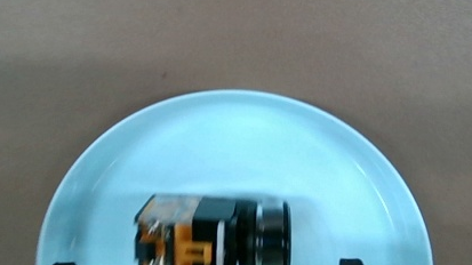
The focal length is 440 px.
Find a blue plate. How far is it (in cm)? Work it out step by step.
Location: (214, 143)
Endpoints: (38, 249), (417, 208)
Apparent size = √((417 − 38)² + (249 − 208)²) = 381 px
Actual size ≈ 17.8 cm
Distance = focal length × actual size ÷ apparent size = 440 × 17.8 ÷ 381 = 20.6 cm
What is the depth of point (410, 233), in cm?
20.5
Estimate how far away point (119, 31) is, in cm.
21.4
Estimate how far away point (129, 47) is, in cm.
21.5
